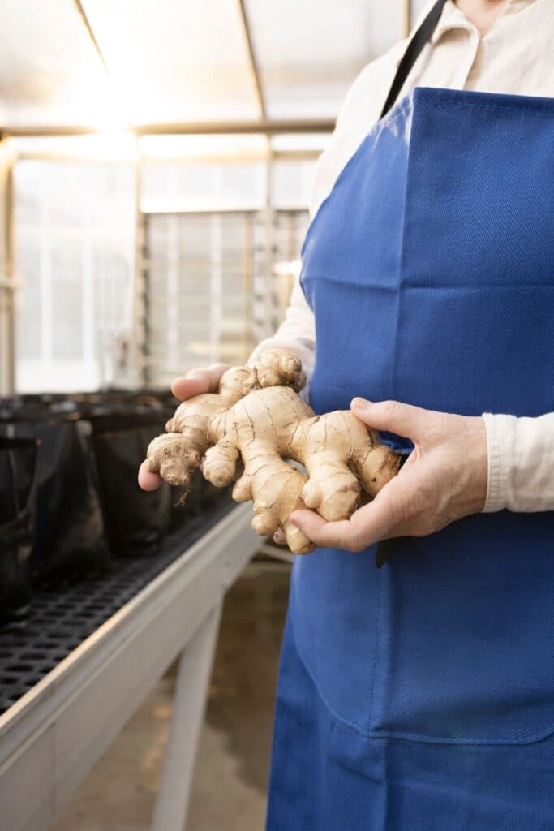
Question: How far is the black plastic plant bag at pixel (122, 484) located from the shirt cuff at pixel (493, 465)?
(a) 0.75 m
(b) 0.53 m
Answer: a

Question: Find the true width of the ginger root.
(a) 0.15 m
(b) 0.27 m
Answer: a

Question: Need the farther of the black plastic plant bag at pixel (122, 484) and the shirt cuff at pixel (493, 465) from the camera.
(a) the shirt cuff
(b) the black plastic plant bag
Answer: b

